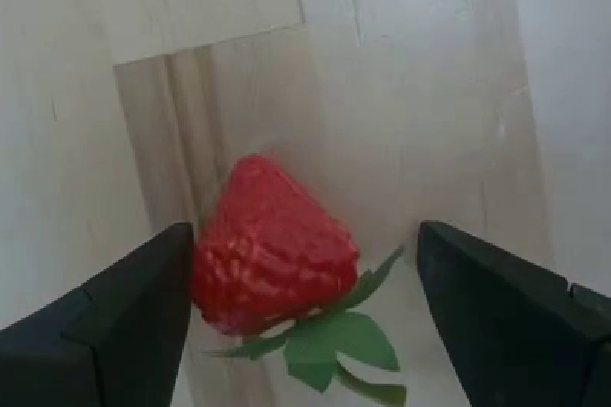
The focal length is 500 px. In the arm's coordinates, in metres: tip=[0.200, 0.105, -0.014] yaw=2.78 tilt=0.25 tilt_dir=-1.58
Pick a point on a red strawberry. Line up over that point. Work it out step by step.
Red strawberry: pixel (277, 251)
Where the gripper would land: (309, 239)
Error right in the image ≈ -0.006 m
Error up in the image ≈ 0.002 m
Image right, in the arm's axes = (cos(yaw), sin(yaw)) = (cos(2.78), sin(2.78)) = (-0.935, 0.354)
Image up, in the arm's axes = (-sin(yaw), cos(yaw)) = (-0.354, -0.935)
Move = error right × image right + error up × image up = -0.006 × (-0.935, 0.354) + 0.002 × (-0.354, -0.935) = (0.005, -0.004) m
Target = tip + move = (0.200, 0.105) + (0.005, -0.004) = (0.205, 0.101) m
Length of the move = √(0.005² + (-0.004)²) = 0.006 m
Lined up before the move (within 0.02 m)? 0.006 < 0.02, so yes
